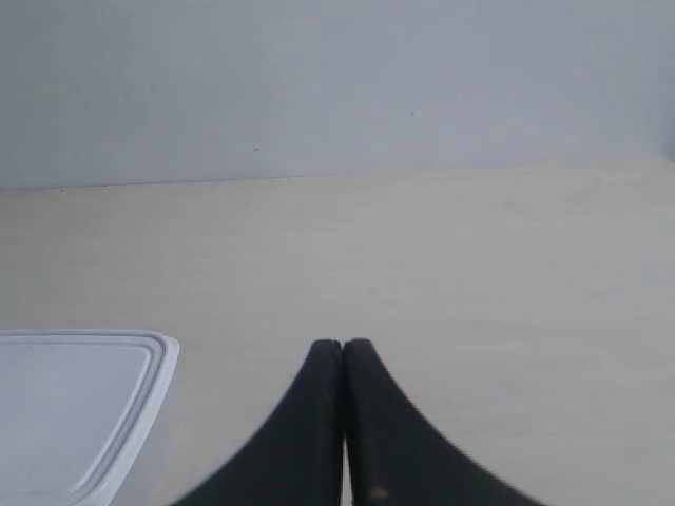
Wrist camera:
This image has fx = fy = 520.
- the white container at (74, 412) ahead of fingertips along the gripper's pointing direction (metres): 0.140
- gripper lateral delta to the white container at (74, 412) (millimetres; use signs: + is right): -146
